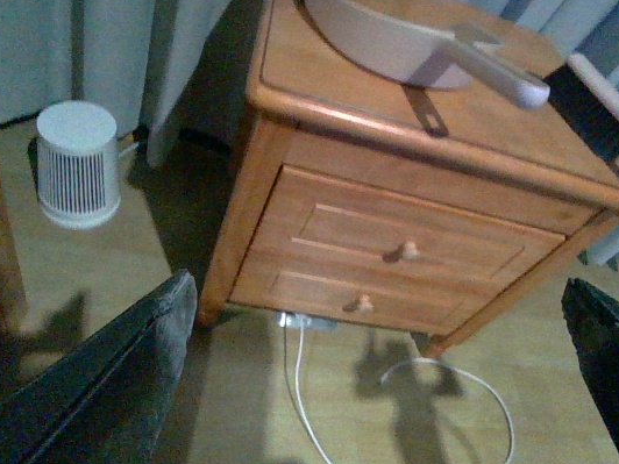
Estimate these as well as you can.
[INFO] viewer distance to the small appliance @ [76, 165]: 27.7 in.
